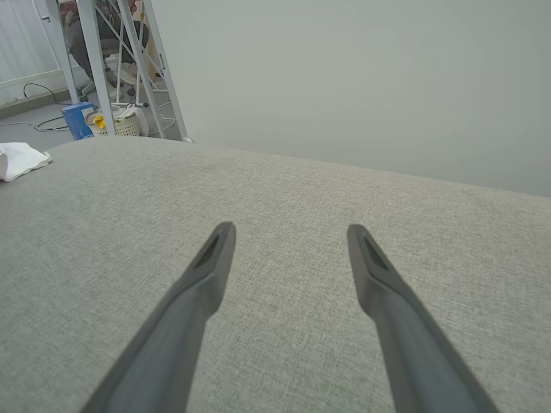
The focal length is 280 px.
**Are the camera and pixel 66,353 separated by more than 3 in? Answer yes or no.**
Yes.

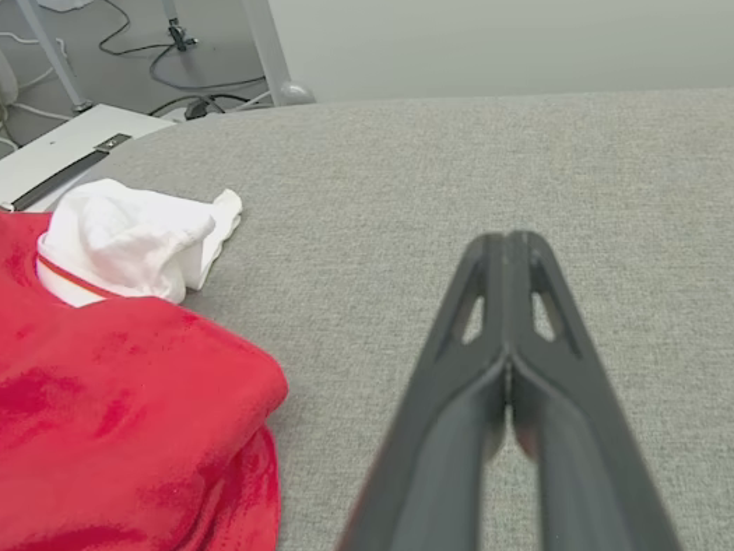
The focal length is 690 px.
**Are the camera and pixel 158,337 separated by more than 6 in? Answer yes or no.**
Yes.

